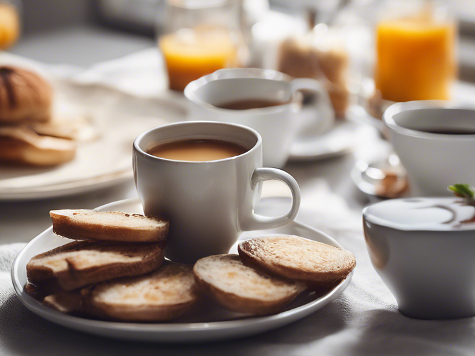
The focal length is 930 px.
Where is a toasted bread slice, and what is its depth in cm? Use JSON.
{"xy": [92, 263], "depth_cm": 52.5}
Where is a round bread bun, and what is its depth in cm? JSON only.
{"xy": [298, 258], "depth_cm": 54.7}
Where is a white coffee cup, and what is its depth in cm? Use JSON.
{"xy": [206, 189], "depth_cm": 57.5}
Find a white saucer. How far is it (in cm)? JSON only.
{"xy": [192, 323], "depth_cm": 52.8}
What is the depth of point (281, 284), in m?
0.53
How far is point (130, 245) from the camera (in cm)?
55.4
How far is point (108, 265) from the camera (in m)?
0.53
